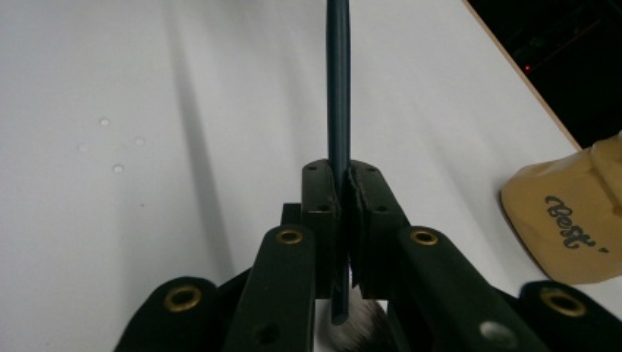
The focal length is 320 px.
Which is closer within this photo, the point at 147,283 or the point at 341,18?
the point at 341,18

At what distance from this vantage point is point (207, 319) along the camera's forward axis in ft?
0.17

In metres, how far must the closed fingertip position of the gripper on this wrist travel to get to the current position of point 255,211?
0.04

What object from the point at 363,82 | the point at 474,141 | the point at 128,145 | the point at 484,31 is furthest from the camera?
the point at 484,31

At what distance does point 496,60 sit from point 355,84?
26.2 cm

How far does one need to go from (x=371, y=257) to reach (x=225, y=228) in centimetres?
7.1

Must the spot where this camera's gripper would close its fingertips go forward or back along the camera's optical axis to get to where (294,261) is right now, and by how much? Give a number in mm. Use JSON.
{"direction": "back", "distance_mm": 50}

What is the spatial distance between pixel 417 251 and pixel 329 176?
36 millimetres

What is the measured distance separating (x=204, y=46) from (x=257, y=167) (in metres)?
0.08

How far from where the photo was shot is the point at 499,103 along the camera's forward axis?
321 millimetres

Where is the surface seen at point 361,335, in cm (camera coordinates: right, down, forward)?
(1.7, 5.2, 10.4)

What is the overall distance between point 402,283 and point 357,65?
0.19 meters

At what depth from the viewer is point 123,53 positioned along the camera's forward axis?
147 millimetres

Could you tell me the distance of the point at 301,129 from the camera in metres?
0.17

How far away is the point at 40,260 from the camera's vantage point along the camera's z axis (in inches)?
3.79

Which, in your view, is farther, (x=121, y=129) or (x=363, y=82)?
(x=363, y=82)

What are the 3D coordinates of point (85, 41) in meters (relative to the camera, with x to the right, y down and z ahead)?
(-0.100, -0.060, 0.141)

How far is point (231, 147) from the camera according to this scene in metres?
0.15

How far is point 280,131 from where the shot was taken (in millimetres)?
166

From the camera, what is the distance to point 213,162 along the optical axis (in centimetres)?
14.0

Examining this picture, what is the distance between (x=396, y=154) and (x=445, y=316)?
0.518ft

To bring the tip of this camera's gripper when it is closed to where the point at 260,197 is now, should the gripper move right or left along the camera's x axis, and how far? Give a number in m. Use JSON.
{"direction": "left", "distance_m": 0.031}

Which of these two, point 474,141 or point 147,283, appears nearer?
point 147,283

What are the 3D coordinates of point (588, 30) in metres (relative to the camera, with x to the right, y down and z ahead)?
(1.348, -0.705, 1.536)

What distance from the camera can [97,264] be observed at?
102 millimetres

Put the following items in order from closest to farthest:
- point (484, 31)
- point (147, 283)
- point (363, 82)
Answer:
point (147, 283)
point (363, 82)
point (484, 31)

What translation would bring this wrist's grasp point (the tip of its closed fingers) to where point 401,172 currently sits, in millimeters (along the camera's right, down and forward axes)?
(46, -9, 81)
